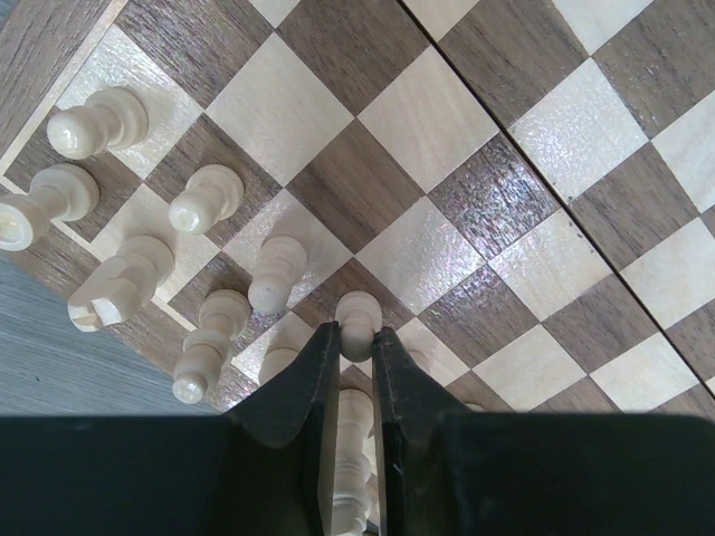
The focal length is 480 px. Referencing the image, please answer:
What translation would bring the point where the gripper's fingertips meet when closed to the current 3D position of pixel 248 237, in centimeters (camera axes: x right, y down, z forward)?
(-3.3, -3.0, 0.4)

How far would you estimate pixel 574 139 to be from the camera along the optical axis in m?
0.137

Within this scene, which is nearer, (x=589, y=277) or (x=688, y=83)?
(x=688, y=83)

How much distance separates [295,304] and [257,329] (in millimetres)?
18

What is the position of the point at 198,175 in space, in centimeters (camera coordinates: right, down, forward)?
(-4.5, -2.6, 13.8)

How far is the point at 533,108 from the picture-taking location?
133mm

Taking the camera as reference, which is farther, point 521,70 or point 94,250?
point 94,250

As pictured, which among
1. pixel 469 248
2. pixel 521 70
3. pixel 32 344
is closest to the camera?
pixel 521 70

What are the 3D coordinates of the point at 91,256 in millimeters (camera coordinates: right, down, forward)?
(-87, -4, 159)

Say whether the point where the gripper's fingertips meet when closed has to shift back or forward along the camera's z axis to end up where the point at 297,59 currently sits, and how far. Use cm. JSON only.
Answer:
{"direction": "back", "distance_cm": 1.9}

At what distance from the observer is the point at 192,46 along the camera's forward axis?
129 mm

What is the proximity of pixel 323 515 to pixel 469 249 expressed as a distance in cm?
9.7

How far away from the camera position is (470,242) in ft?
0.497

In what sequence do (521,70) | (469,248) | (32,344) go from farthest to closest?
1. (32,344)
2. (469,248)
3. (521,70)

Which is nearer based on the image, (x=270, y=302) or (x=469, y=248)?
(x=270, y=302)

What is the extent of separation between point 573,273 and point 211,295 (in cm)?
11.9

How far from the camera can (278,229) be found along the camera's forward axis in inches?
5.99

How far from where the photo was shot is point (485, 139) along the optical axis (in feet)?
0.451

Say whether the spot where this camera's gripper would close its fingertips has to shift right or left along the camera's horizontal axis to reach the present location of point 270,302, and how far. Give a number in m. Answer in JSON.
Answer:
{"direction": "left", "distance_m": 0.023}

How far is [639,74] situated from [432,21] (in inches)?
2.27

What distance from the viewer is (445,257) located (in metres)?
0.154

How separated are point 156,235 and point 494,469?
5.72 inches

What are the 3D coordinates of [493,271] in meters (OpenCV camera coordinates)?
(0.044, 0.001, 0.156)

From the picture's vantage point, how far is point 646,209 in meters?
0.145

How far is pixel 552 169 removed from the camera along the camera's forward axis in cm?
14.1

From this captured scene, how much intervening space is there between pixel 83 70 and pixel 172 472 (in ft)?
0.451

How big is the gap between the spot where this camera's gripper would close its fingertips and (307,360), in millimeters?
44
